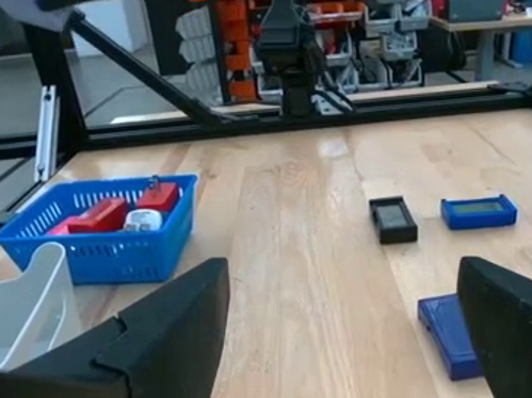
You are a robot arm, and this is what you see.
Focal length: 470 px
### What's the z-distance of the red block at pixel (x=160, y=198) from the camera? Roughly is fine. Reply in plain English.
That's 42 cm.

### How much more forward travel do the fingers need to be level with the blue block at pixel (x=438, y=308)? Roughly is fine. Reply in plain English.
About 17 cm along the axis.

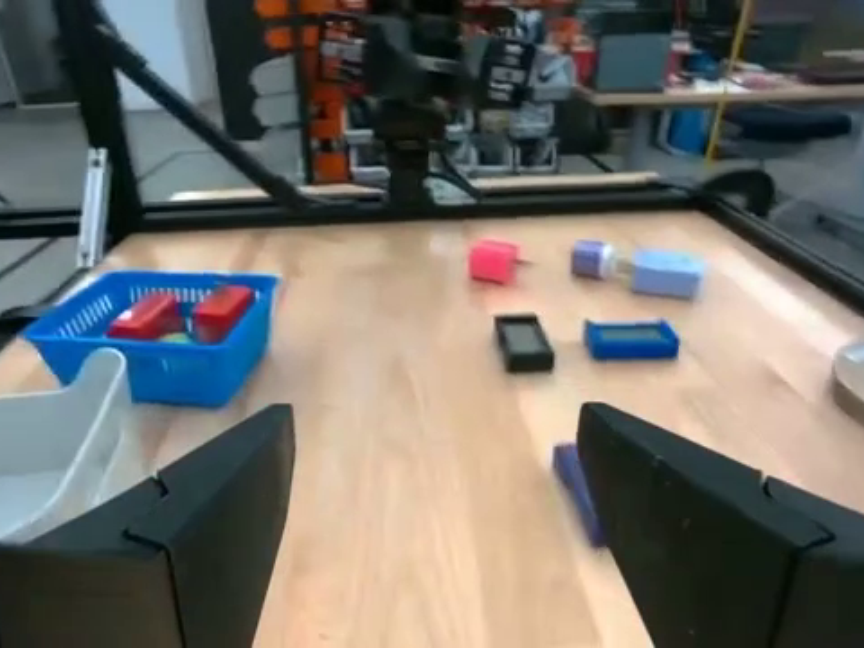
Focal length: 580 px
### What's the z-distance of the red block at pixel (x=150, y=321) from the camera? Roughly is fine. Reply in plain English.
That's 42 cm.

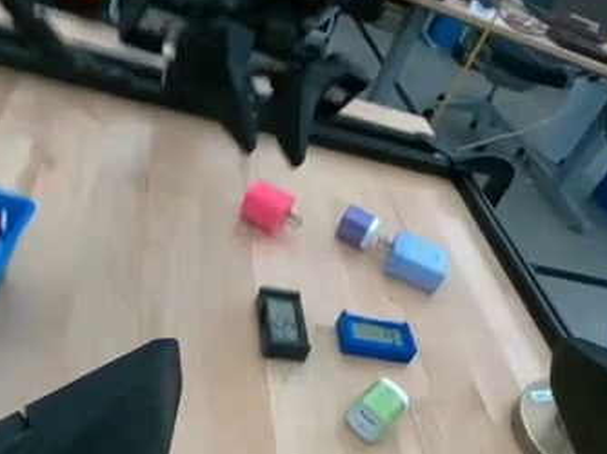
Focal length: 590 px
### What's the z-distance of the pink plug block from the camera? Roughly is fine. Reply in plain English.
That's 54 cm.

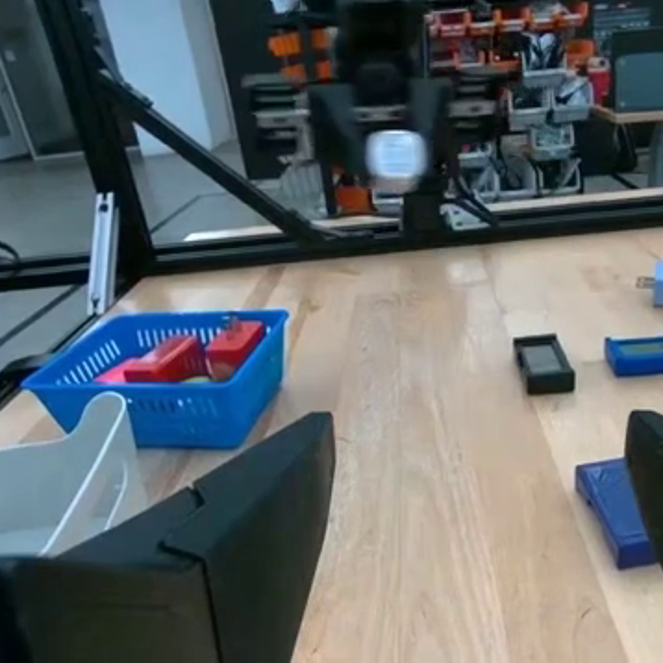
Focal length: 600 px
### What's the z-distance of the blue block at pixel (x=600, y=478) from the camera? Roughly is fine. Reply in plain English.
That's 31 cm.

